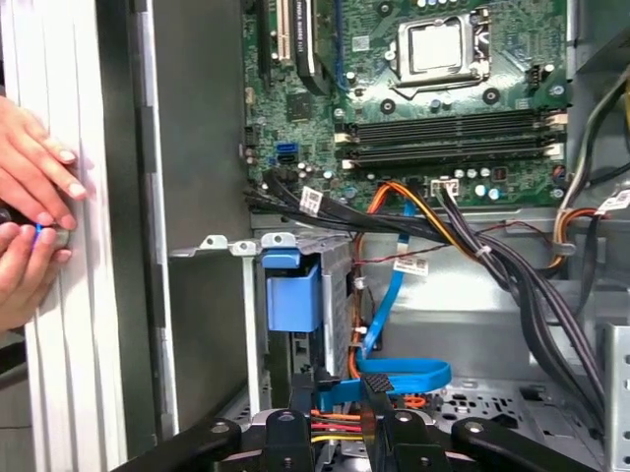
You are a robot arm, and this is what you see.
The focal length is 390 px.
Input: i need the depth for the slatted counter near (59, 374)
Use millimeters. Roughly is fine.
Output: approximately 436 mm
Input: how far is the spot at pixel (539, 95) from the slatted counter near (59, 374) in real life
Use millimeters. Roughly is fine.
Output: approximately 541 mm
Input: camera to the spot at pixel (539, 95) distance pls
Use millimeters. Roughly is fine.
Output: approximately 279 mm
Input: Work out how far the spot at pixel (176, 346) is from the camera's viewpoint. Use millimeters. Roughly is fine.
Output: approximately 233 mm
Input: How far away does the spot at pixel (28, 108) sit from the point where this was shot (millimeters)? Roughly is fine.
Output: approximately 418 mm
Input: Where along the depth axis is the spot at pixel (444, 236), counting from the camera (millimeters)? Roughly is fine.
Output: approximately 252 mm
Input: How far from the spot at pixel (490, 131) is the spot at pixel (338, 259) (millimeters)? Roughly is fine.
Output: approximately 156 mm
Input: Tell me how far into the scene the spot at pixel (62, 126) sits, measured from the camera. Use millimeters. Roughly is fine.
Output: approximately 409 mm
